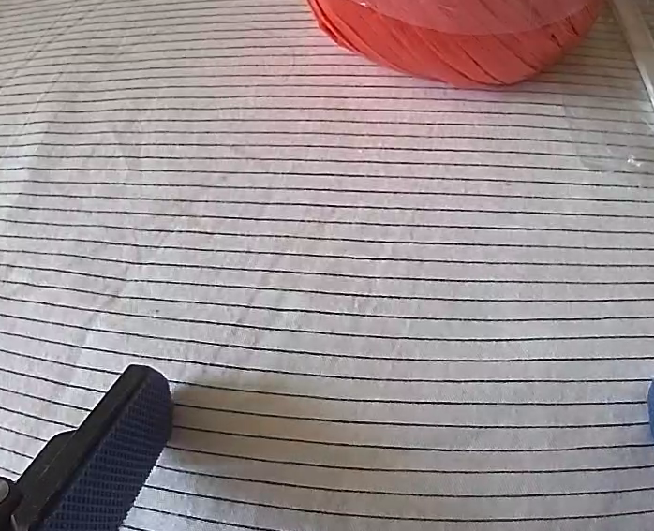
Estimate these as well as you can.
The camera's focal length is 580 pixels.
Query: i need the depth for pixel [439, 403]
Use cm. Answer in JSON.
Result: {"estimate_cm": 11.1}
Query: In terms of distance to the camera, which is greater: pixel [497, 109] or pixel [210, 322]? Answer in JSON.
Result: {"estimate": "pixel [497, 109]"}
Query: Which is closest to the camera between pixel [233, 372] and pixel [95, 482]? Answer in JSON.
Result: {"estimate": "pixel [95, 482]"}
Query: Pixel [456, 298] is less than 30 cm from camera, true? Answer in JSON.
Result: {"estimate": true}
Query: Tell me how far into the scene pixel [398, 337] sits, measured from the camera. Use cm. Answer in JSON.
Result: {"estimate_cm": 11.9}
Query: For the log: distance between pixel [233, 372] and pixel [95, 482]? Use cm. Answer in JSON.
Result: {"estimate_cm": 4.2}
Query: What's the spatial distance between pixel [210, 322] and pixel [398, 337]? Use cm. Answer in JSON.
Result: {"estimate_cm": 4.1}
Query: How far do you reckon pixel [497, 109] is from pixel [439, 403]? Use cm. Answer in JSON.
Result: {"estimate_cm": 8.3}
